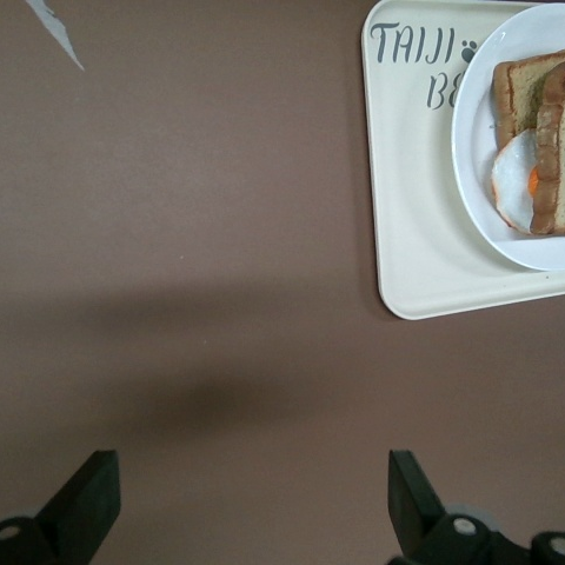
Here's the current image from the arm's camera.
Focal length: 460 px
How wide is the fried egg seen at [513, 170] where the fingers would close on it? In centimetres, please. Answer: About 3.6 centimetres.
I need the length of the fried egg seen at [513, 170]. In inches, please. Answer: About 3.0 inches.
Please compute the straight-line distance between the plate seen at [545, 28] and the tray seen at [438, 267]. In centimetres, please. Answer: About 21.7 centimetres.
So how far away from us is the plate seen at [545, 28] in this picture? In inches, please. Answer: About 14.9 inches.
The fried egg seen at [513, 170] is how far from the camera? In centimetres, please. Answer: About 38.7 centimetres.
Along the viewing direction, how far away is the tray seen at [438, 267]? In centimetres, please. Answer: About 40.9 centimetres.
